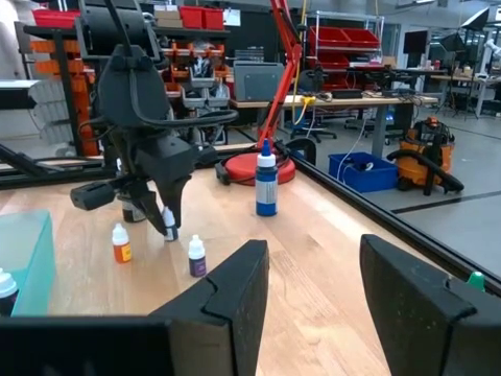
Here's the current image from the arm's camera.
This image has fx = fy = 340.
If a text caption were centered exactly between the white cap at (x=3, y=285) and the small bottle at (x=119, y=234), on which side of the caption would the small bottle at (x=119, y=234) be: right or left? -> Right.
Suppose a toy car drives from the white cap at (x=3, y=285) straight to the photo's right side. Does it have to cross the middle of the photo? -> Yes.
